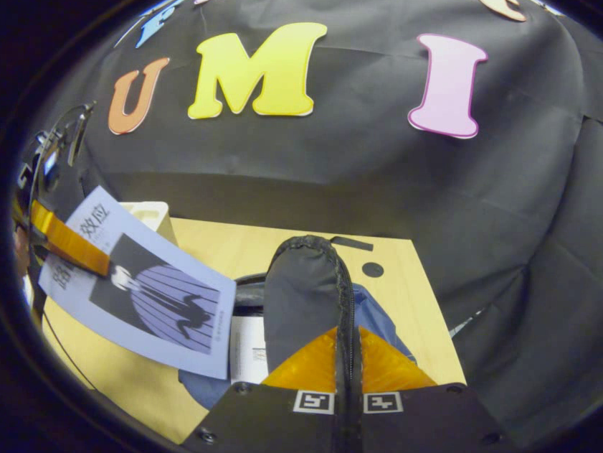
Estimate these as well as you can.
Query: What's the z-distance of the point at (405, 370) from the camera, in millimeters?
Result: About 78 mm.
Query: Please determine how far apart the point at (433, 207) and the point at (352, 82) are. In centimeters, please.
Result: About 40.6 cm.
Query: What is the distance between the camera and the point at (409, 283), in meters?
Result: About 0.507 m.
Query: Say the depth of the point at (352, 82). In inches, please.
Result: About 16.6 in.
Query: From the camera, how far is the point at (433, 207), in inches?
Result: About 21.5 in.
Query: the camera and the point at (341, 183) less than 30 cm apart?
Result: No.
